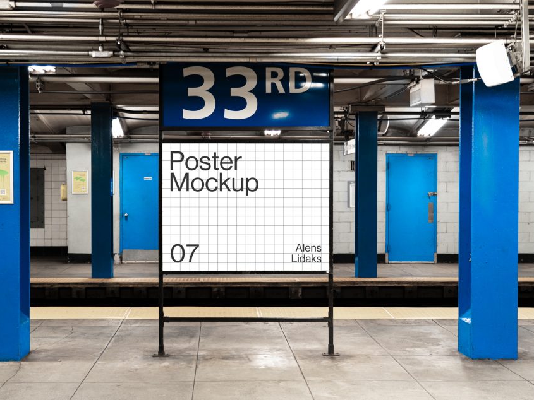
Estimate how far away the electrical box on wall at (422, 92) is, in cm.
574.6
